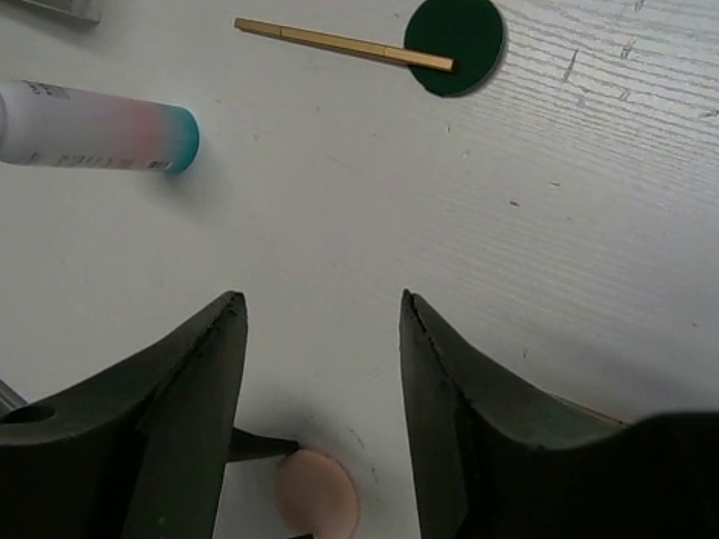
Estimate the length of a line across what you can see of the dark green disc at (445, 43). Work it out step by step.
Real size ≈ 5.1 cm
Edges: (405, 43), (502, 43)
Apparent size = 502 - 405 = 97 px
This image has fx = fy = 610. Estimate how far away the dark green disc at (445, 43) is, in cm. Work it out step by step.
Depth = focal length × real size / apparent size = 610 × 5.1 / 97 = 32.1 cm
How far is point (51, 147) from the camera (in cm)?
31.4
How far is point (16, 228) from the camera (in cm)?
51.4
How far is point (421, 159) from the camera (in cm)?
32.1
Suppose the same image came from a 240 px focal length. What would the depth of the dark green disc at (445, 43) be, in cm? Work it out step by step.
Depth = focal length × real size / apparent size = 240 × 5.1 / 97 = 12.6 cm
